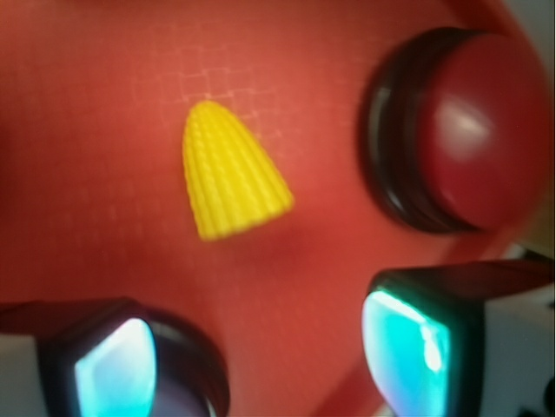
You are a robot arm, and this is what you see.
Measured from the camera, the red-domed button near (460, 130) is 10.5cm away.
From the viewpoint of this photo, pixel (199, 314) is 12.4cm away.
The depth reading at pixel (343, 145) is 12.5cm.
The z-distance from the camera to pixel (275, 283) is 13.1cm.
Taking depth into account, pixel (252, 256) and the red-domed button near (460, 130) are 9.7cm apart.
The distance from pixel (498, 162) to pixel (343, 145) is 6.3cm.
